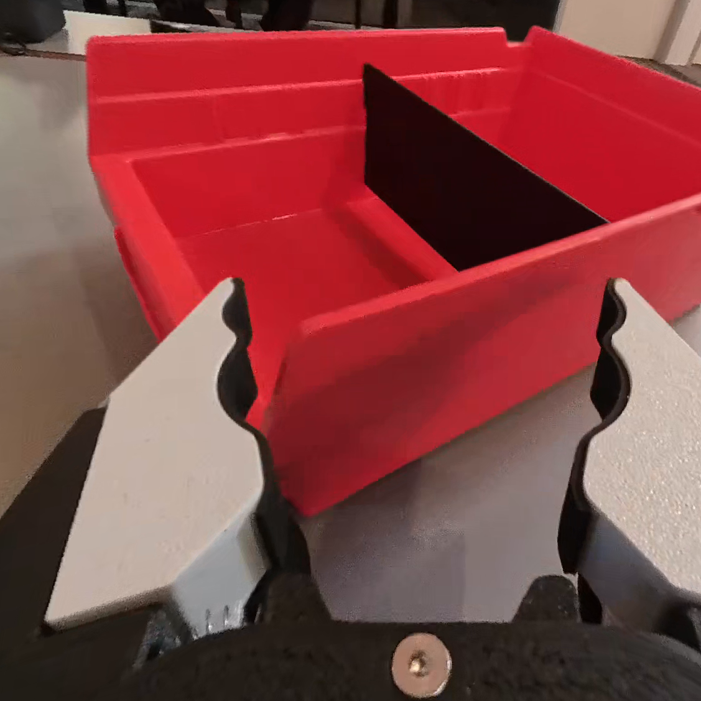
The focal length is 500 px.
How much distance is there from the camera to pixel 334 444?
148mm

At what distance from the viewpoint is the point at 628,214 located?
296mm

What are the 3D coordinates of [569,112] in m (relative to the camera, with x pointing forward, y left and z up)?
(0.312, -0.151, 0.163)

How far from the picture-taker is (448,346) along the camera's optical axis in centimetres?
13.8

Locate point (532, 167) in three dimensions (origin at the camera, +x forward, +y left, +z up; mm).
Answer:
(347, -138, 137)

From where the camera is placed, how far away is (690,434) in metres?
0.074

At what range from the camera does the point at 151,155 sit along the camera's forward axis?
263mm

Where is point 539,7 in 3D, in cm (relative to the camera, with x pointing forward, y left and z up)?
(335.8, -141.3, 253.5)

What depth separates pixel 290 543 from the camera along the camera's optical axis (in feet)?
0.580

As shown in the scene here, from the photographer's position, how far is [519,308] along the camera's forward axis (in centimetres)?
14.2

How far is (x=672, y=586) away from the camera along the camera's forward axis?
0.186 feet

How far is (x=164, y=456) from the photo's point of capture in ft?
0.279
